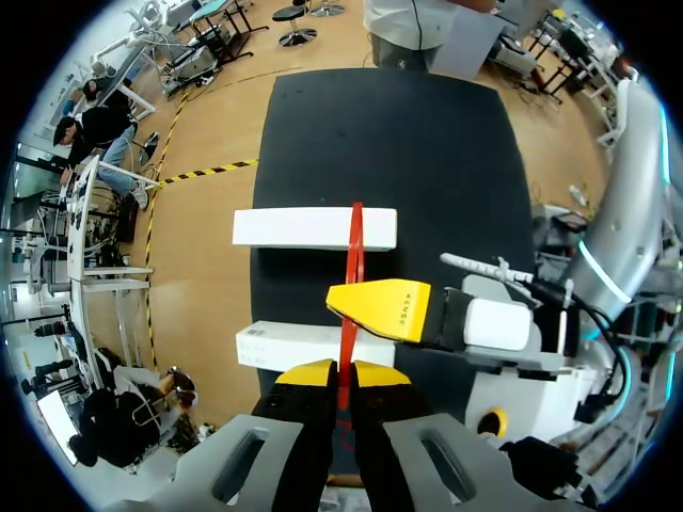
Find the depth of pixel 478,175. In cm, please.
44.3 centimeters.
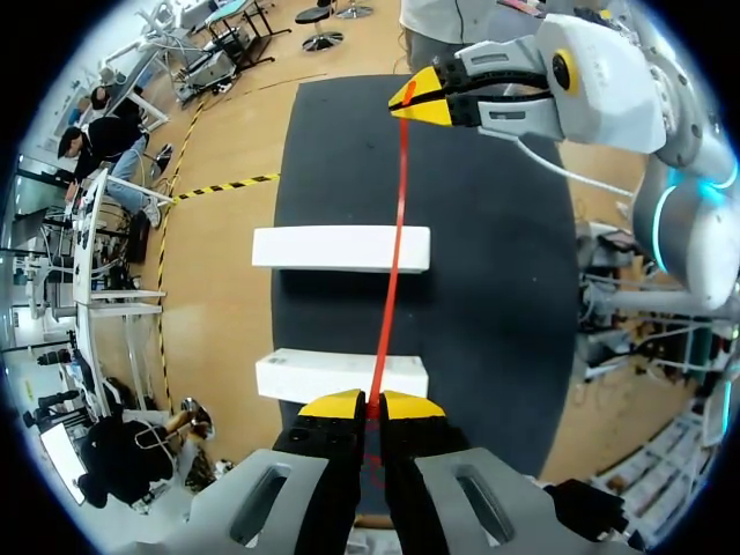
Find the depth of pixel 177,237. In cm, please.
133.5 centimeters.
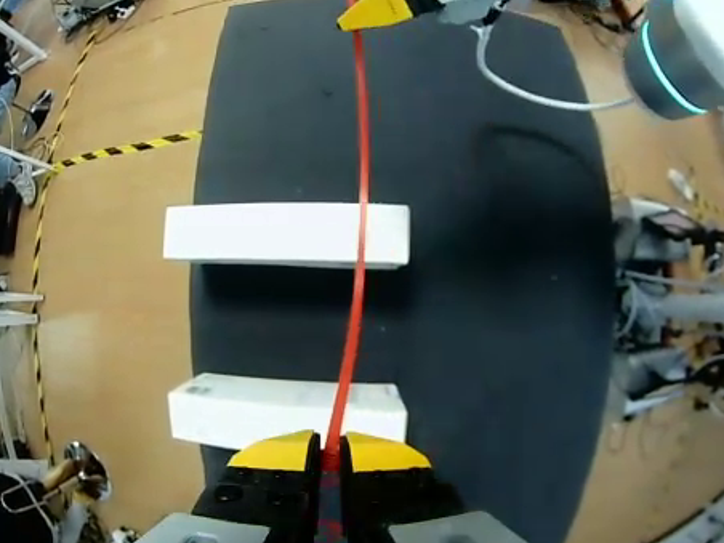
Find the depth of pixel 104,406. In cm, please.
117.7 centimeters.
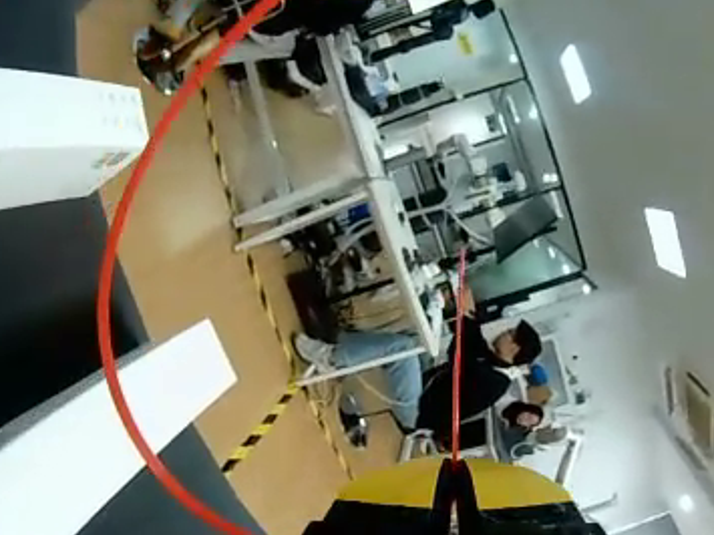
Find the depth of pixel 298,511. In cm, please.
166.2 centimeters.
